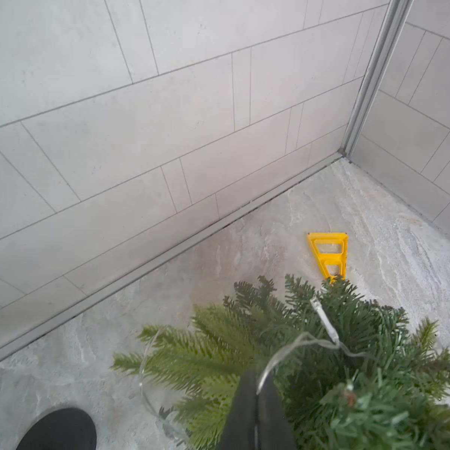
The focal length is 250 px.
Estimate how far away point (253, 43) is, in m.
0.387
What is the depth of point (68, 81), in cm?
29.7
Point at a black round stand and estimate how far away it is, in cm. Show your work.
Location: (65, 430)
Opposite edges: (30, 428), (95, 428)
Apparent size = 95 - 30 = 65 px
True size ≈ 9.5 cm
Distance = focal length * true size / apparent size = 250 * 9.5 / 65 = 36.5 cm
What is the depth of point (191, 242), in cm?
57.3
